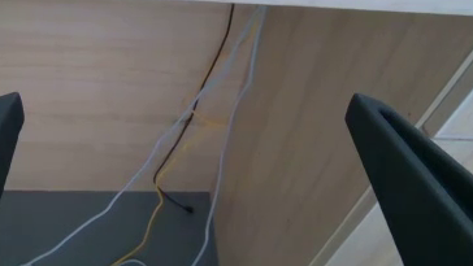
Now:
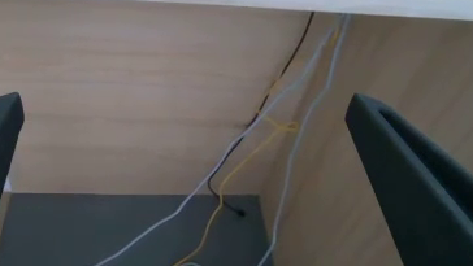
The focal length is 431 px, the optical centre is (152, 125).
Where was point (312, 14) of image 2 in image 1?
[233, 7]
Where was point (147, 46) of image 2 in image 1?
[71, 40]
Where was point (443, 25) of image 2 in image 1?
[332, 15]
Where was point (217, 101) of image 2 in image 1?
[151, 97]
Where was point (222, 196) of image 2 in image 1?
[171, 193]
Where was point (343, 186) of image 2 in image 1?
[264, 182]
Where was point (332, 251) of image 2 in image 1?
[256, 248]
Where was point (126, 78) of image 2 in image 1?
[55, 73]
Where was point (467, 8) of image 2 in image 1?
out of view
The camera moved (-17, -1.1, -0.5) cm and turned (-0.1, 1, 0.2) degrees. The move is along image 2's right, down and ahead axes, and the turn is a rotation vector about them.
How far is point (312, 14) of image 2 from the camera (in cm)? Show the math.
In image 1: (233, 7)
Lens distortion: small
With the camera's turn undone = (233, 7) rotated by (0.1, -1, -0.2) degrees = (225, 6)
Shift in x = 225 - 312 = -87 px
Pixels from centre = 225 - 152 = 73 px
Depth = (focal length · move right - pixels from centre · move ahead) / shift = (431 · (-17) - 73 · (-0.5)) / (-87) = (-7327 - (-36.5)) / (-87) = -7290.5 / (-87) = 83.8 cm
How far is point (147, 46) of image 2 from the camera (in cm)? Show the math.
In image 1: (71, 40)
Lens distortion: small
With the camera's turn undone = (71, 40) rotated by (0.1, -1, -0.2) degrees = (63, 39)
Shift in x = 63 - 147 = -84 px
Pixels from centre = 63 - 152 = -89 px
Depth = (focal length · move right - pixels from centre · move ahead) / shift = (431 · (-17) - (-89) · (-0.5)) / (-84) = (-7327 - 44.5) / (-84) = -7371.5 / (-84) = 87.8 cm
